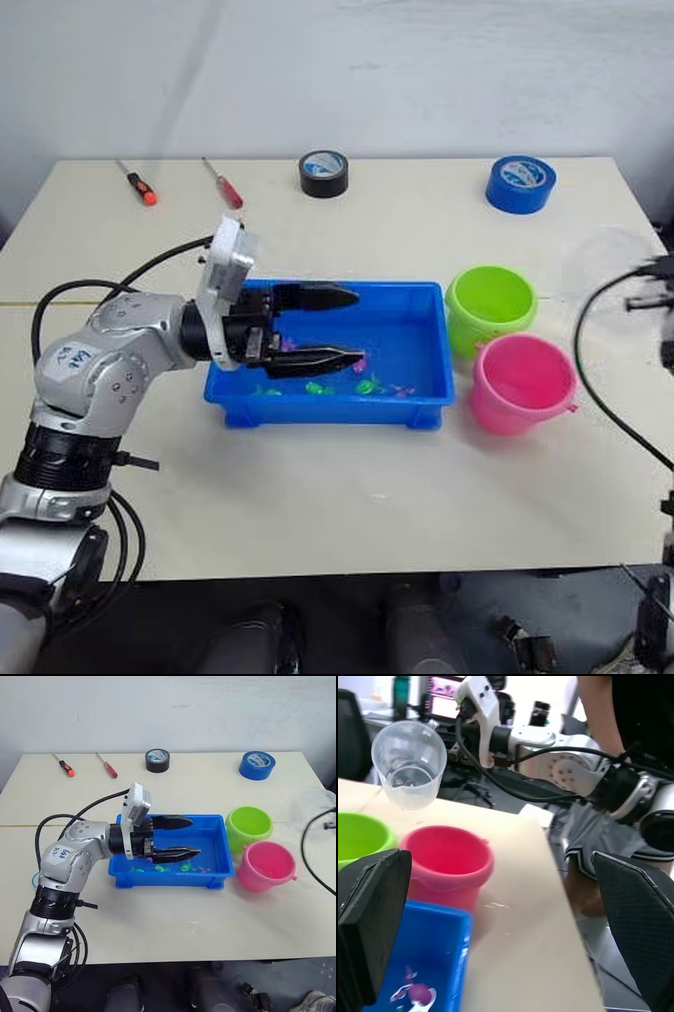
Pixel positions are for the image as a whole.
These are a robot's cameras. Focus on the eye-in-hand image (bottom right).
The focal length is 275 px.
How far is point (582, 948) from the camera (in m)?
0.364
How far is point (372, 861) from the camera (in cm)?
7.7
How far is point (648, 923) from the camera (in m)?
0.068
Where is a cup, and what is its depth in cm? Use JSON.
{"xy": [409, 762], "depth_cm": 37.1}
